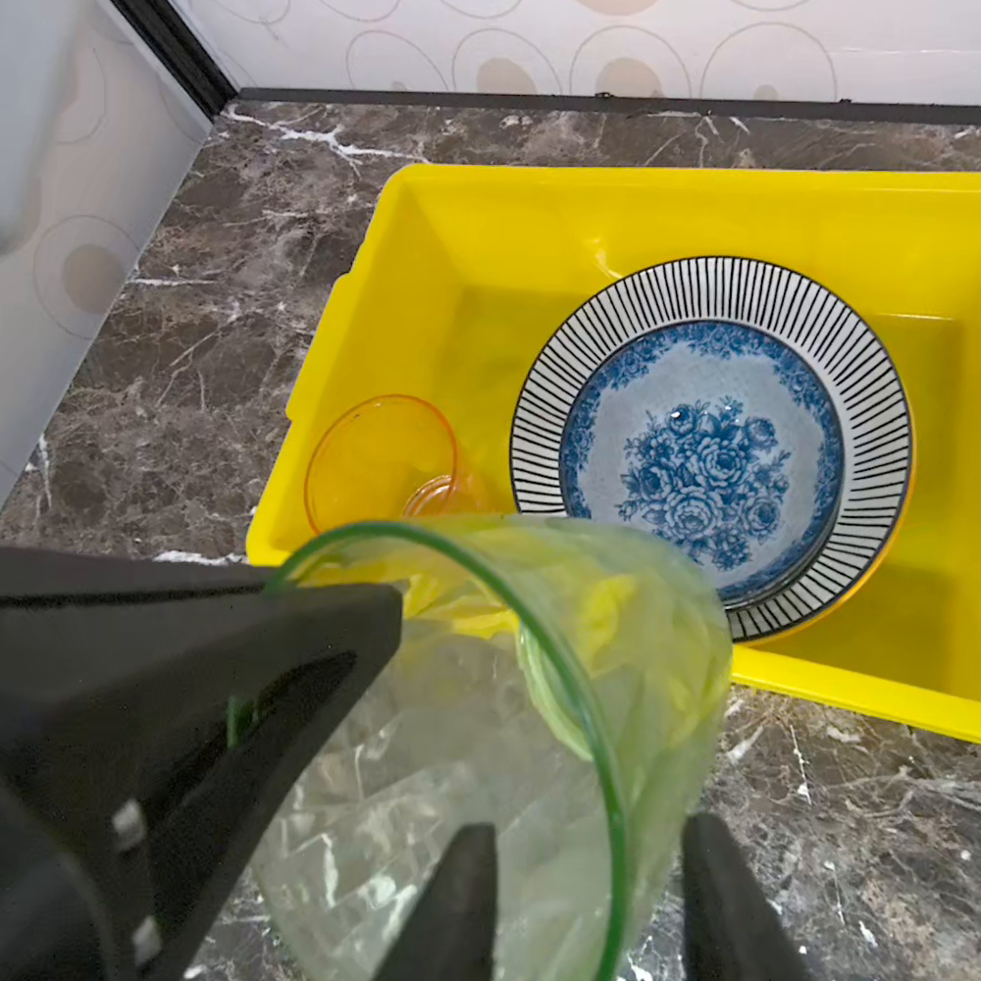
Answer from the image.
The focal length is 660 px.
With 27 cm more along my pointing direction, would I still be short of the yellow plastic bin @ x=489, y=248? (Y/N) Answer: Y.
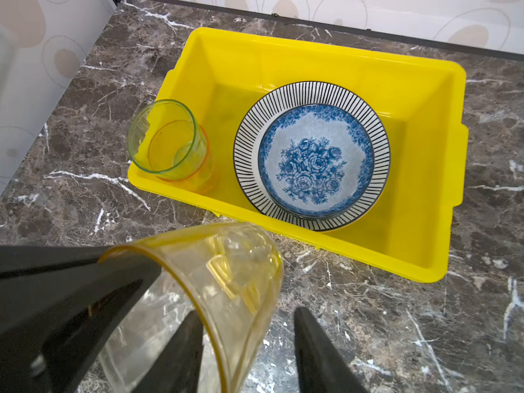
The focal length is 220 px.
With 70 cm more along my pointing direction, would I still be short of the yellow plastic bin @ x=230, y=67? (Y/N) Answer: N.
